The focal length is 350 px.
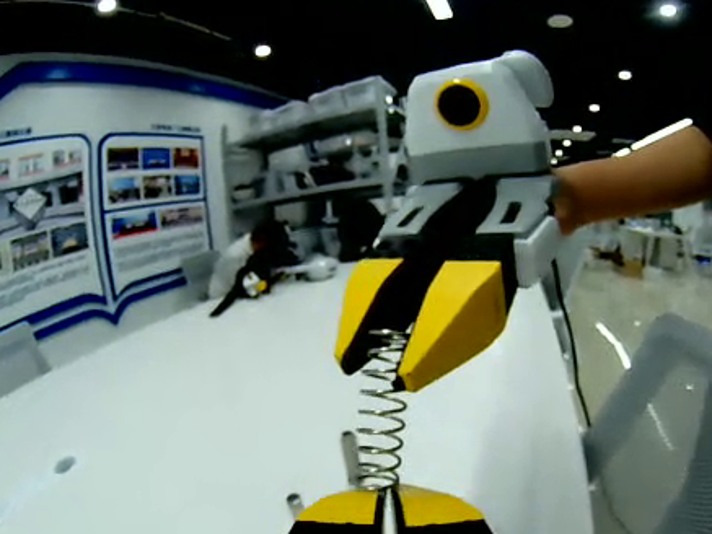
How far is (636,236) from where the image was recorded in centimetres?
406.8

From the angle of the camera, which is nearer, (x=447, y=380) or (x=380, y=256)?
(x=380, y=256)

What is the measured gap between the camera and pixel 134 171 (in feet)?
6.60

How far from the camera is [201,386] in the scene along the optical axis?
531 mm

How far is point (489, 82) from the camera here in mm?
146

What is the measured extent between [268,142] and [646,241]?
5.29 meters

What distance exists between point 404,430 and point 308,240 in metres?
2.35

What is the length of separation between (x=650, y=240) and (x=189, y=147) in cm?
591.1

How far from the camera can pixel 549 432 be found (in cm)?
30.6

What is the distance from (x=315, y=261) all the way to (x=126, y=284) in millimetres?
1481

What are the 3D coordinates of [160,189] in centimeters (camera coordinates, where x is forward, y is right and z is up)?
(223.4, -144.1, 62.3)

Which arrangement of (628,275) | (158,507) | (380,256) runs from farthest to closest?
(628,275)
(158,507)
(380,256)

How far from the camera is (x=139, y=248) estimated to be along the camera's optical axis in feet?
6.81

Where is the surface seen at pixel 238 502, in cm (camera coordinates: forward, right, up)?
(26.2, -11.9, -21.9)

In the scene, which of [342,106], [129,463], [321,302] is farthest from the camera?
[342,106]

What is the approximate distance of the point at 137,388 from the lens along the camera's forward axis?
21.11 inches

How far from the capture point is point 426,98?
16.7 centimetres

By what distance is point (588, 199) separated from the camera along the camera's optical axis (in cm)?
22.7

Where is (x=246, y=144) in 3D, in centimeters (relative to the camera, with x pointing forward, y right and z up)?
(283.7, -96.6, 111.3)

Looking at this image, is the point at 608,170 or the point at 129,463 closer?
the point at 608,170

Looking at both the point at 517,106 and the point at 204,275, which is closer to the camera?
the point at 517,106

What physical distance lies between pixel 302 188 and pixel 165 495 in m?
2.42

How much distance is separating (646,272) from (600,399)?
13.534 ft
